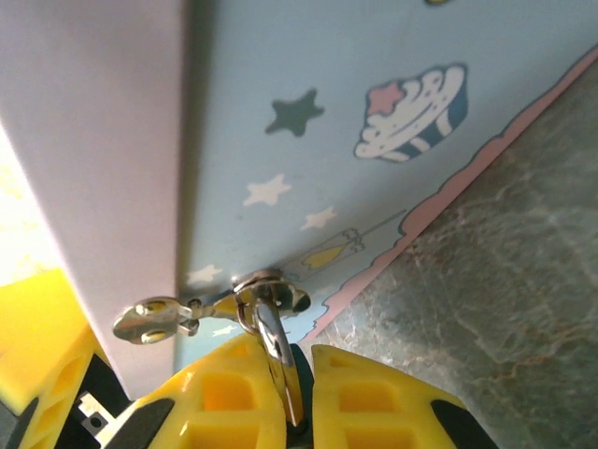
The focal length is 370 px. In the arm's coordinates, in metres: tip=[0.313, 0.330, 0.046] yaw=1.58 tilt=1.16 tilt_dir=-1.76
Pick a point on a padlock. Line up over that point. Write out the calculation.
Padlock: pixel (273, 333)
Where the gripper would land: (397, 332)
Gap right in the picture ≈ 0.011 m, after correcting for the viewing angle (in raw pixels, the point is left of the landing spot)
Gap up in the picture ≈ 0.017 m
Picture right, in the arm's axes = (cos(yaw), sin(yaw)) = (cos(1.58), sin(1.58)) = (-0.009, 1.000)
Picture up, in the arm's axes = (-sin(yaw), cos(yaw)) = (-1.000, -0.009)
Move = gap right × picture right + gap up × picture up = 0.011 × (-0.009, 1.000) + 0.017 × (-1.000, -0.009) = (-0.017, 0.011) m
New position = tip + move = (0.313, 0.330) + (-0.017, 0.011) = (0.296, 0.341) m
Distance to move = √((-0.017)² + 0.011²) = 0.02025 m
Lined up before the move (within 0.02 m)? 0.02025 ≥ 0.02, so no
